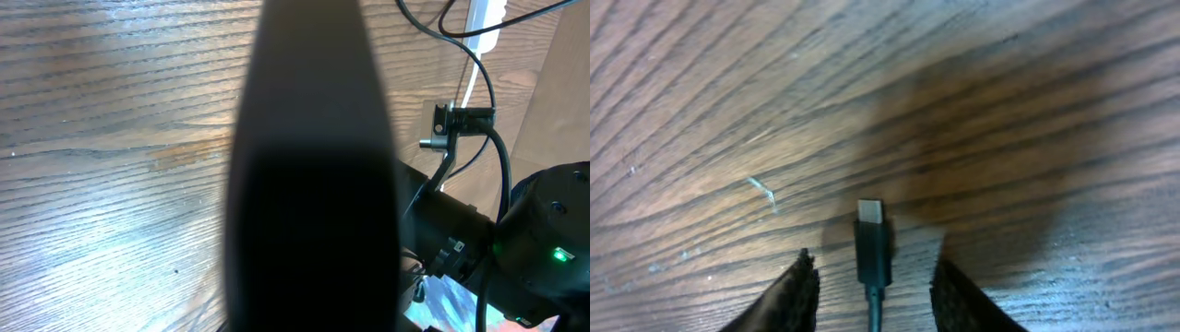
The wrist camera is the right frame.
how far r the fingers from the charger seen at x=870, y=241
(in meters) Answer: 0.012
